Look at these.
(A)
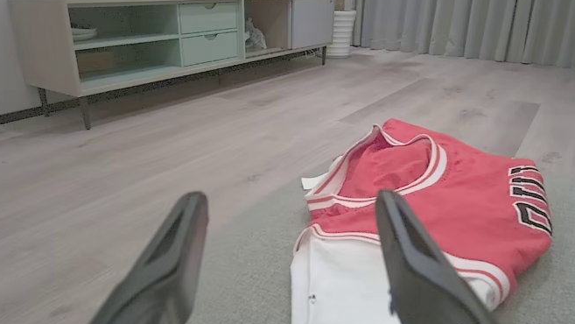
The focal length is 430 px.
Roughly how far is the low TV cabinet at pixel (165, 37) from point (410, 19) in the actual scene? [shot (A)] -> 2.52 metres.
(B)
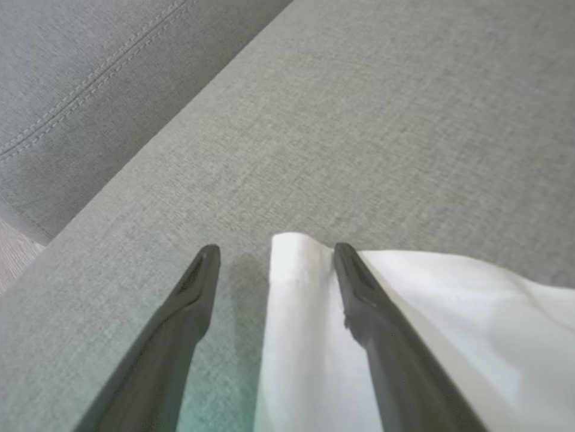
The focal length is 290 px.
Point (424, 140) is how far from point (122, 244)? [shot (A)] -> 0.82 metres.
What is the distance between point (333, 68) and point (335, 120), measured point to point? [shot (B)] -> 0.03 metres.
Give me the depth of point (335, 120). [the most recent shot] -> 0.13 metres.
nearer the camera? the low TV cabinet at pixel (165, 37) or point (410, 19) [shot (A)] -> The low TV cabinet at pixel (165, 37).
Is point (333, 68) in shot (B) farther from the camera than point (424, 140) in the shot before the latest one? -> No.
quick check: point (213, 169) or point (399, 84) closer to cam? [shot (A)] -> Point (213, 169).
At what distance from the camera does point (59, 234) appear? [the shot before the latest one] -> 1.05 metres.
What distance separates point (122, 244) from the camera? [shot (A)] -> 1.02 metres.
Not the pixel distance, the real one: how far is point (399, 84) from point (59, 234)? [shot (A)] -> 2.11 metres.
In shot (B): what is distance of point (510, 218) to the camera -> 0.10 metres.
